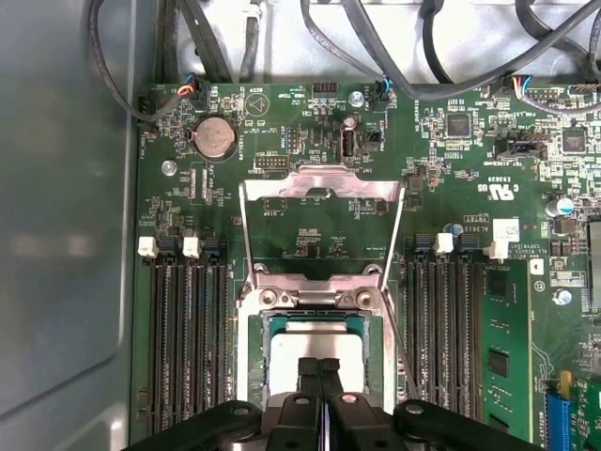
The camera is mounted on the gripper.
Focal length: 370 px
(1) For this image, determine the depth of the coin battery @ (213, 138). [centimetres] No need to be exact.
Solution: roughly 18cm
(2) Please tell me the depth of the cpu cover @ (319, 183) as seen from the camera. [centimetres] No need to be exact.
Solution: roughly 14cm
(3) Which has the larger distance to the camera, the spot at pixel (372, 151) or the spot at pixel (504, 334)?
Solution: the spot at pixel (372, 151)
